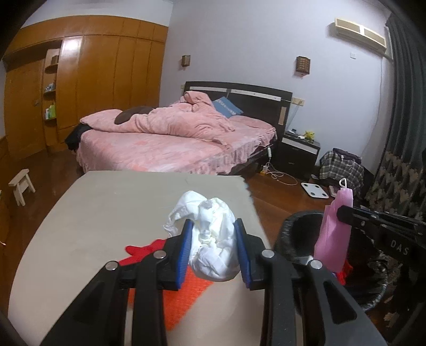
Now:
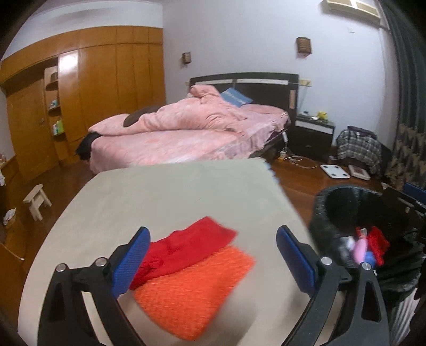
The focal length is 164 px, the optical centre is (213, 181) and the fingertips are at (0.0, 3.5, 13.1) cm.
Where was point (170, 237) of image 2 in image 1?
[152, 244]
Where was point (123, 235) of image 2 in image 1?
[112, 238]
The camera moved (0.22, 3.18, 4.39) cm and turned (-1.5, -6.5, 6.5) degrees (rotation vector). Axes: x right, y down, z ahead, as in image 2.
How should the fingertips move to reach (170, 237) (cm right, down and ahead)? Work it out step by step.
In image 1: (152, 244)
Lens distortion: too large to triangulate
Depth by eye ≈ 24.0 cm
Right of the camera ≈ -6.7 cm
Down from the camera ≈ 8.7 cm
From the fingertips = (right, down, depth) - fingertips = (-6.7, 8.7, 24.0) - (0.0, 3.5, 13.1) = (-6.7, 5.2, 10.9) cm
Between the fingers? no
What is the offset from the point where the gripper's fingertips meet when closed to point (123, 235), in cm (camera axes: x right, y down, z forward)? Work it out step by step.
In image 1: (112, 238)
Lens distortion: too large to triangulate
Depth by eye ≈ 25.8 cm
Right of the camera ≈ -16.6 cm
Down from the camera ≈ 10.0 cm
From the fingertips = (right, down, depth) - fingertips = (-16.6, 10.0, 25.8) - (0.0, 3.5, 13.1) = (-16.6, 6.5, 12.7) cm
Between the fingers? no
